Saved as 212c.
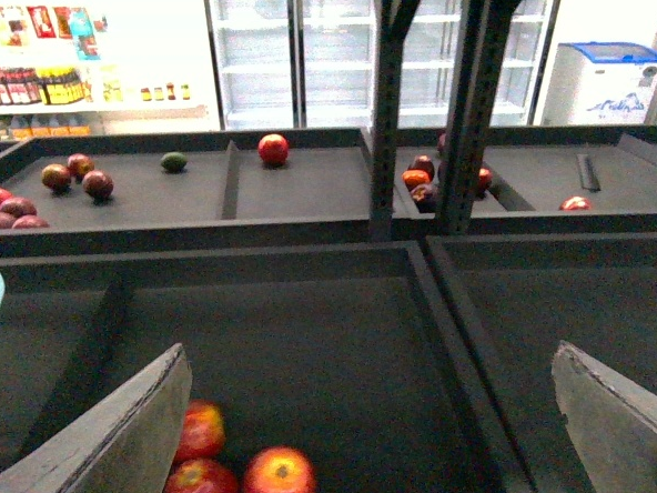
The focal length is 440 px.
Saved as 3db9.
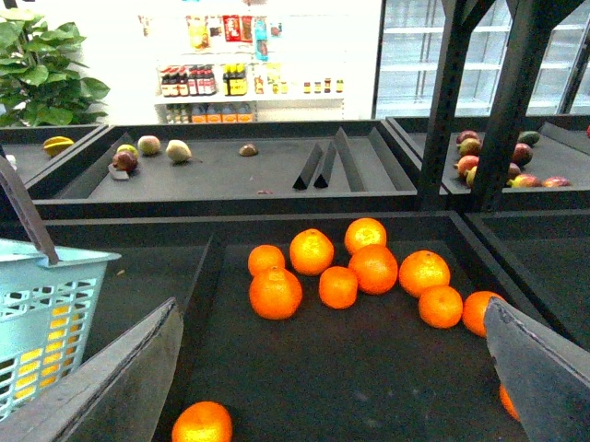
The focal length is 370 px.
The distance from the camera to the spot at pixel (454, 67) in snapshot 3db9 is 0.756 m.
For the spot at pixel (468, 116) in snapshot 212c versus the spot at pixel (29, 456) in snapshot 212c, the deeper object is the spot at pixel (468, 116) in snapshot 212c.
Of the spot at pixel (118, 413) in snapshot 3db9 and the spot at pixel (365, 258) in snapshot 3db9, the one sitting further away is the spot at pixel (365, 258) in snapshot 3db9.
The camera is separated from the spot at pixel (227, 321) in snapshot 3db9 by 0.683 m.
